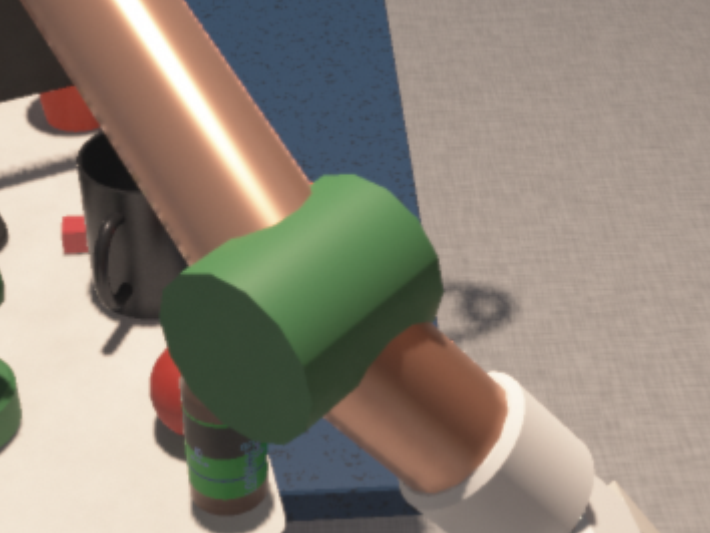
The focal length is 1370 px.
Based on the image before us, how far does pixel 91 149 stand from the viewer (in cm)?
97.1

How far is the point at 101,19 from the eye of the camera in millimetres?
421

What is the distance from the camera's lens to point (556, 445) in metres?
0.429

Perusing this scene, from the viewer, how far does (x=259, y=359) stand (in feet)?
1.233

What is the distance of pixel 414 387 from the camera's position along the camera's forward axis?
1.312 feet
